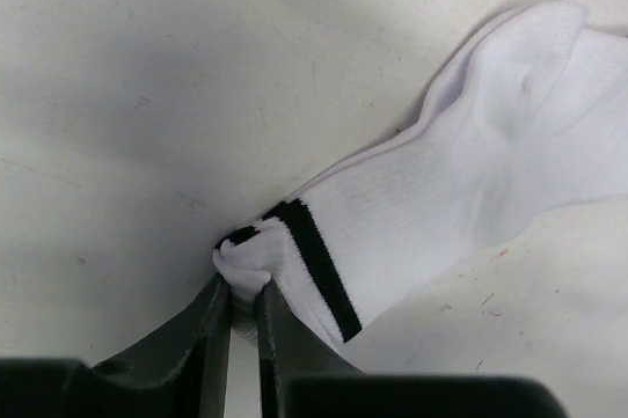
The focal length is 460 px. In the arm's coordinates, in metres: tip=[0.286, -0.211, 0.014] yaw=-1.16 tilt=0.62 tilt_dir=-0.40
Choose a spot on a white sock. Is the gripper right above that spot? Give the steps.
White sock: pixel (523, 132)
Going straight down, the gripper lands at: (244, 284)
Error right in the picture ≈ 0.119 m
Error up in the picture ≈ 0.039 m
Picture right, in the arm's axes = (cos(yaw), sin(yaw)) = (cos(-1.16), sin(-1.16)) = (0.399, -0.917)
Picture up, in the arm's axes = (-sin(yaw), cos(yaw)) = (0.917, 0.399)
Move = error right * picture right + error up * picture up = 0.119 * (0.399, -0.917) + 0.039 * (0.917, 0.399) = (0.083, -0.094) m
New position = tip + move = (0.286, -0.211) + (0.083, -0.094) = (0.369, -0.305) m
Distance to move = sqrt(0.083^2 + (-0.094)^2) = 0.125 m
Lined up (within 0.02 m)? 0.125 >= 0.02, so no
